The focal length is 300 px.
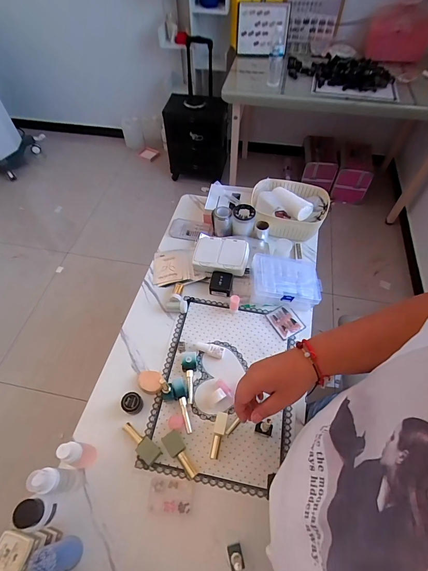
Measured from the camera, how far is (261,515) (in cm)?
52.5

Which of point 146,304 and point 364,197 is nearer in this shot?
point 146,304

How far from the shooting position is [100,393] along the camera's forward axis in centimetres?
63.6

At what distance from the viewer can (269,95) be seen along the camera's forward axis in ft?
4.573

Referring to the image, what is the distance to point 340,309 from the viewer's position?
1.594 m

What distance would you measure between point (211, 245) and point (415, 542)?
678 millimetres

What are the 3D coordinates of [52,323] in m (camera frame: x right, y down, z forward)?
(-0.805, 0.187, 1.495)

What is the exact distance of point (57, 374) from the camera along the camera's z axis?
1.422 m

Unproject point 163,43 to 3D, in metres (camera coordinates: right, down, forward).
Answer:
(-0.313, -1.496, 1.863)

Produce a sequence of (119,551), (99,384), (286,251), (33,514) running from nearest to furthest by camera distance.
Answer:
(33,514) < (119,551) < (99,384) < (286,251)

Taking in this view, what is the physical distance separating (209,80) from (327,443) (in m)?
2.213

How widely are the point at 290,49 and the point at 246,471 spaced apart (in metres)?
2.085

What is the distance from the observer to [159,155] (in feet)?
7.758

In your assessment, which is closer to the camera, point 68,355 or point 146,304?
point 146,304

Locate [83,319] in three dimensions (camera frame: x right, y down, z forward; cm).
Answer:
(-67.2, 17.8, 155.3)

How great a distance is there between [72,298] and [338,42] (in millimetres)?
1799

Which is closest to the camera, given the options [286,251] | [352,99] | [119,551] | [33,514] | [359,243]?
[33,514]

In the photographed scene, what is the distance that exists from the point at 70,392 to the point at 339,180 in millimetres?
1894

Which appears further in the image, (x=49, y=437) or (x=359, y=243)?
(x=359, y=243)

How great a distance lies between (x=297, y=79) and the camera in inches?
59.21

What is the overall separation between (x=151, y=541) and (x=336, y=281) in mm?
1530

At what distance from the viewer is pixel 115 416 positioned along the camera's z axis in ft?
1.996

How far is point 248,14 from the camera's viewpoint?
1596mm
